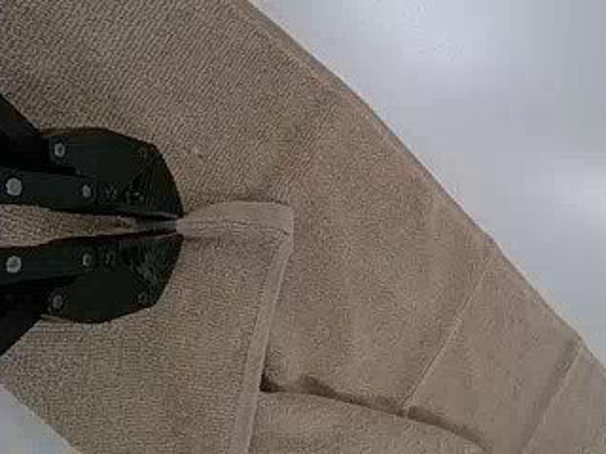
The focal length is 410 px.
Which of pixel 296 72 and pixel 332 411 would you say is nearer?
pixel 296 72

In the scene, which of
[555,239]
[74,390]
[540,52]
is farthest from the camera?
[555,239]

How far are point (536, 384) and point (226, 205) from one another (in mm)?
367

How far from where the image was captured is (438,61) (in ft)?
0.885

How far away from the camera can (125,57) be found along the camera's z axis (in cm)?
18.9

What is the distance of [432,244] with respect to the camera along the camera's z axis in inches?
11.60

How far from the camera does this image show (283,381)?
10.16 inches

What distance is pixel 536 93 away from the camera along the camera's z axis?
320 mm

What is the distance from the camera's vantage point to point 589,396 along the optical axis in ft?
1.479

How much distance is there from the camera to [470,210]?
311mm

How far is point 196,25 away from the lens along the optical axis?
0.656 ft

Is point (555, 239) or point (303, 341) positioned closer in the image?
point (303, 341)

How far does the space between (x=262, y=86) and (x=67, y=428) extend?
198 millimetres

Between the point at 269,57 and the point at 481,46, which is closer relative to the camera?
the point at 269,57

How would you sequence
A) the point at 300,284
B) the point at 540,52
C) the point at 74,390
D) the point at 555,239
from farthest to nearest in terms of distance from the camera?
the point at 555,239 → the point at 540,52 → the point at 300,284 → the point at 74,390

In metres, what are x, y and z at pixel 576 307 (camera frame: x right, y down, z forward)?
(0.282, 0.083, 0.407)

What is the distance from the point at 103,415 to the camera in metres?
0.209

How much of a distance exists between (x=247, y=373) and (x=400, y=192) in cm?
14.9

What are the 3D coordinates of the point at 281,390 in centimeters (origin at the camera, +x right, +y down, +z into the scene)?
(-1.3, 10.4, 26.0)

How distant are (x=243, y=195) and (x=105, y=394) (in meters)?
0.122

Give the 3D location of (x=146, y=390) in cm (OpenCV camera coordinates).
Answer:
(-8.2, 8.6, 21.8)

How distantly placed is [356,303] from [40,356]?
6.93 inches
